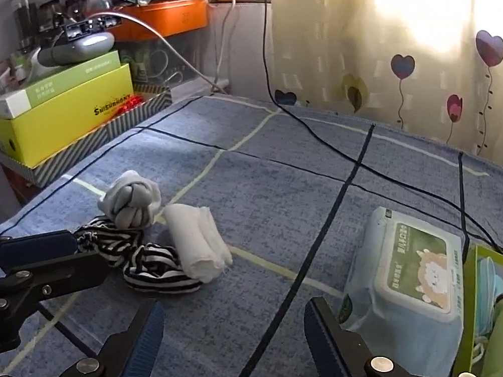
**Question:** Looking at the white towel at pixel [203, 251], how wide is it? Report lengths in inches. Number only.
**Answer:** 1.6

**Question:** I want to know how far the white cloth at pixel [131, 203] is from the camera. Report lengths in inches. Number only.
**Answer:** 11.3

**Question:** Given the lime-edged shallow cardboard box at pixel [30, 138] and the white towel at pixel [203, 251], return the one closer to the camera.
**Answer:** white towel

